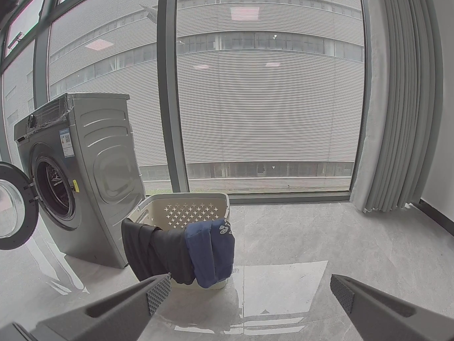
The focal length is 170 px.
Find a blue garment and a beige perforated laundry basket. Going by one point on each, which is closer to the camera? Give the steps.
Blue garment: at (209, 240), depth ≈ 50.0 cm
Beige perforated laundry basket: at (167, 212), depth ≈ 77.6 cm
Depths: 50.0 < 77.6
Answer: blue garment
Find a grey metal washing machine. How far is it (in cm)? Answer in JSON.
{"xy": [101, 162], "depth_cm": 61.0}
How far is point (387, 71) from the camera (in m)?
0.76
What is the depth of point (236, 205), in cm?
137.5
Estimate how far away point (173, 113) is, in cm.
106.7
